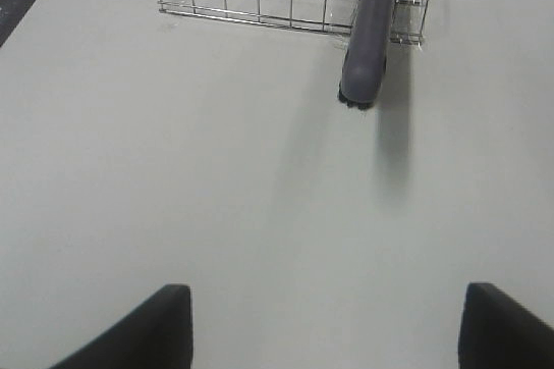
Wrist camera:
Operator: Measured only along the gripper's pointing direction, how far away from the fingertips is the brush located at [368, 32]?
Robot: Roughly 0.273 m
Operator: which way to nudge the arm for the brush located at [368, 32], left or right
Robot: Right
